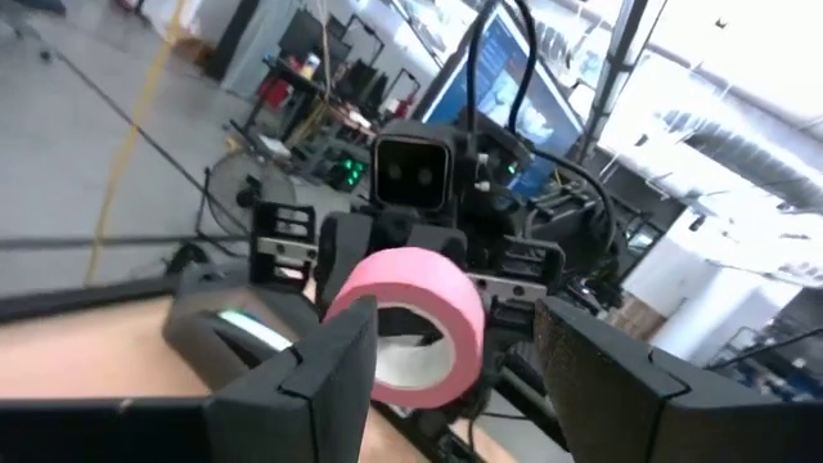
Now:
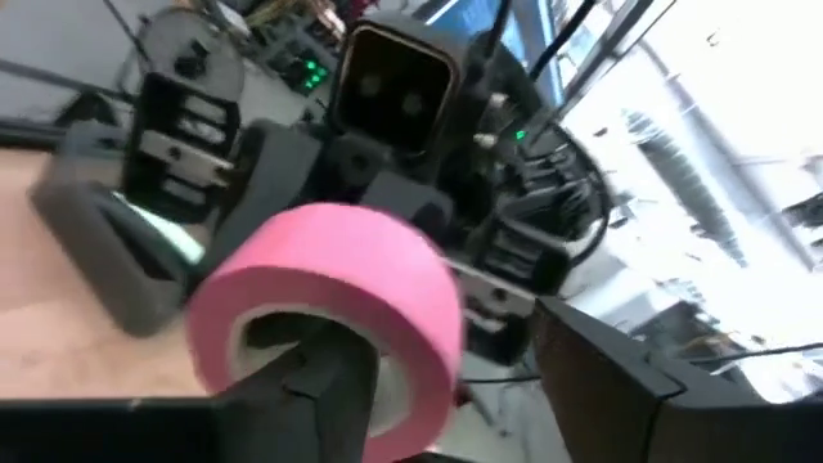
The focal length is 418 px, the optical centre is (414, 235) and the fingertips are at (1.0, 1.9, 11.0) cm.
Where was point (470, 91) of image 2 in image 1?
[462, 158]
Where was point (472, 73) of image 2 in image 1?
[460, 146]
